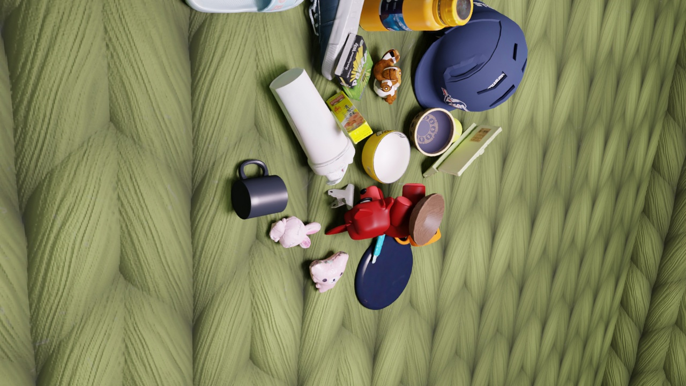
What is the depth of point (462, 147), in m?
1.20
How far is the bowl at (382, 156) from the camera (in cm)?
108.4
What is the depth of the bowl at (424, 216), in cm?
103.9
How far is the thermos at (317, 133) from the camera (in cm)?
93.2
